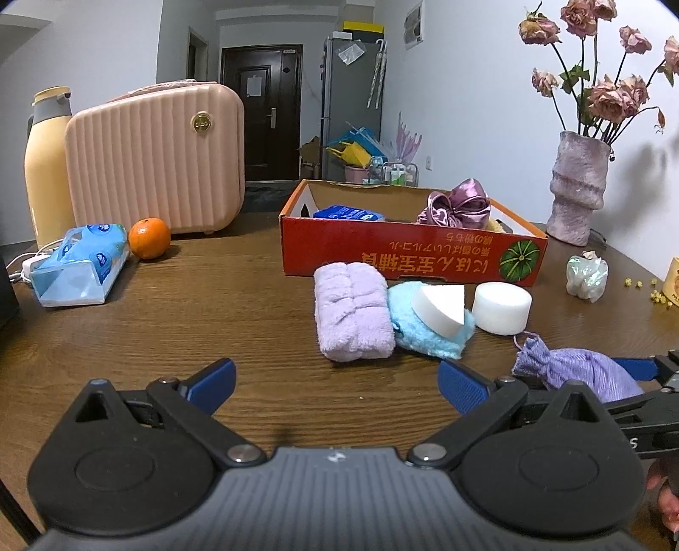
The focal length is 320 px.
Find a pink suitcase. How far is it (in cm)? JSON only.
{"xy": [157, 157], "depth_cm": 38.1}
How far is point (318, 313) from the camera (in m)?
0.242
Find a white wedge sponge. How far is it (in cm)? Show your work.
Position in the image: (439, 307)
Edge pixels: (414, 311), (464, 311)
Size in the image = 464 - 414 = 50 px
Real size ~ 3.7 cm
Depth = focal length * real size / size in the image = 320 * 3.7 / 50 = 23.7 cm
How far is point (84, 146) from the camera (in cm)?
33.9
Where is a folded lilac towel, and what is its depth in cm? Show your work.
Position in the image: (352, 312)
Edge pixels: (314, 315), (388, 307)
Size in the image = sqrt((388 - 314)**2 + (315 - 307)**2) = 74 px
Real size ~ 5.6 cm
Depth = focal length * real size / size in the image = 320 * 5.6 / 74 = 24.2 cm
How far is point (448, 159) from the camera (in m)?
1.550
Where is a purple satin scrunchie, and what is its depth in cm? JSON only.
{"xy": [458, 204], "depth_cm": 37.2}
